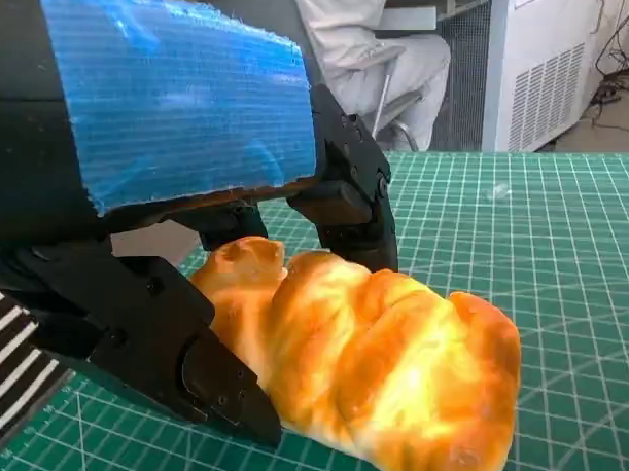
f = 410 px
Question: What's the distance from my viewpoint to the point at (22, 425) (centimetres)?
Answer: 16.9 cm

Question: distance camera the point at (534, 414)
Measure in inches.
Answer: 5.6 in

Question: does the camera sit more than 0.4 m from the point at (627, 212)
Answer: No

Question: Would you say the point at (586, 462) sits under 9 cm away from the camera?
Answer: No

